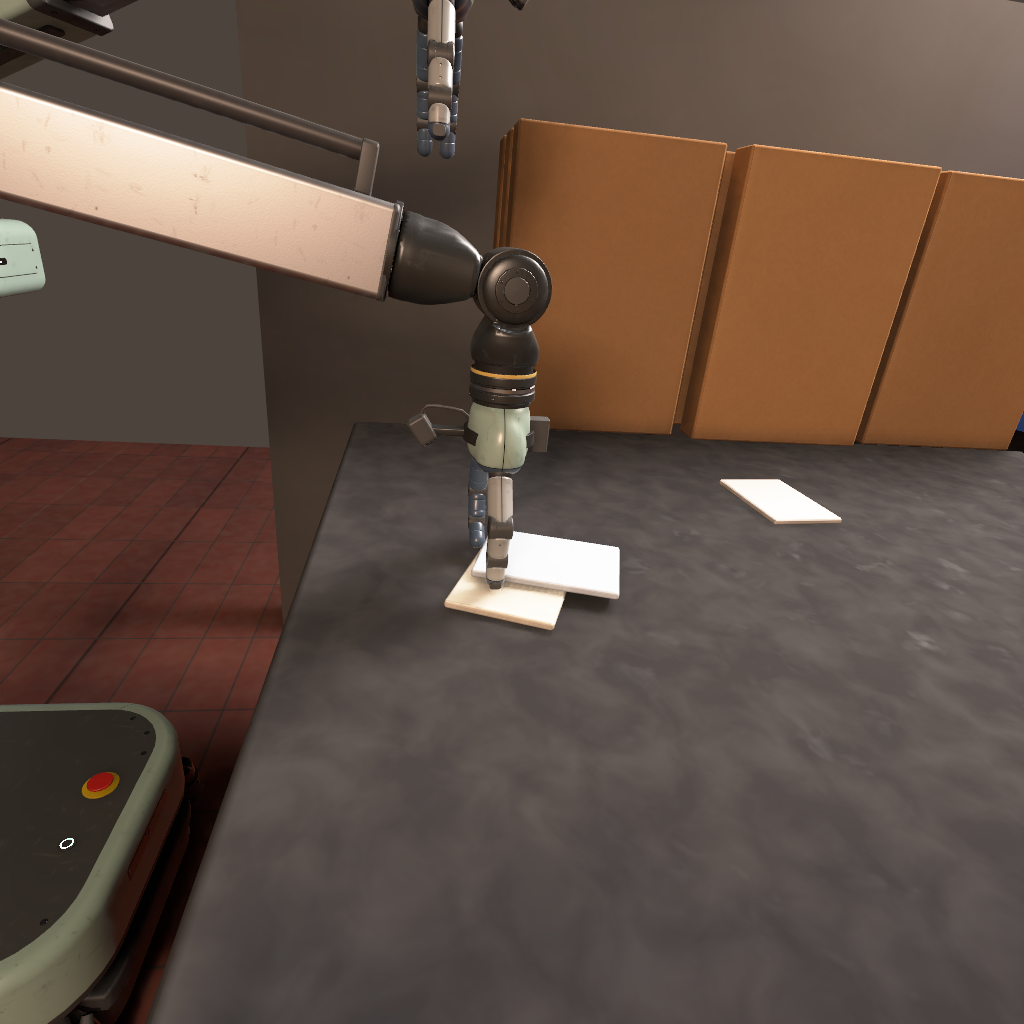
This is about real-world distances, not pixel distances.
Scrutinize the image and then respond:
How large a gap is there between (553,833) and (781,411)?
958 mm

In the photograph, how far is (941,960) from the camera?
0.31 m

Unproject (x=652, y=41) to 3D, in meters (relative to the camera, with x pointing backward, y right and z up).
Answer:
(-1.281, 0.288, 0.965)

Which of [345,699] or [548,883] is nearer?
[548,883]

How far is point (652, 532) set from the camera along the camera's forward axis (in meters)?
0.74

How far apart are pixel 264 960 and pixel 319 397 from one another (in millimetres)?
1347

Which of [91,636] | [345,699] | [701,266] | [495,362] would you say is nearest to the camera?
[345,699]

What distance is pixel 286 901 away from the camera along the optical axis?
1.009 feet

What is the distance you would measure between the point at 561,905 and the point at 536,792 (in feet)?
0.23

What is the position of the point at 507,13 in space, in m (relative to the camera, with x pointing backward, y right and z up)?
(-1.231, -0.009, 0.982)

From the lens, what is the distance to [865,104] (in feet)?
4.53

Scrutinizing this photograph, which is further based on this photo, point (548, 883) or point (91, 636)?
point (91, 636)

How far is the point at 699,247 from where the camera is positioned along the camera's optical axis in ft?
3.28

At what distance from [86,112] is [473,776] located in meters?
0.49

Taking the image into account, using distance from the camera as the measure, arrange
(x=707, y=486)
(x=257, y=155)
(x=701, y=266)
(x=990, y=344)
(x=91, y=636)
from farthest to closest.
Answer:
(x=91, y=636)
(x=257, y=155)
(x=990, y=344)
(x=701, y=266)
(x=707, y=486)

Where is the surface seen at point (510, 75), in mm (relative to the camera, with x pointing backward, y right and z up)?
(-1274, -3, 890)

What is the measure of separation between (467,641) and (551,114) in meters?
1.24

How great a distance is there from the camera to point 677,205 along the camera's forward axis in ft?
3.18

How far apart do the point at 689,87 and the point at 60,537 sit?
2270 mm

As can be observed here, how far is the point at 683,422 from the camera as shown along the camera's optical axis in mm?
1150

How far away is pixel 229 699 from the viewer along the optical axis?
4.841ft

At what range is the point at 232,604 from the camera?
182.9 centimetres

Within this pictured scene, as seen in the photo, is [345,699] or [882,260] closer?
[345,699]
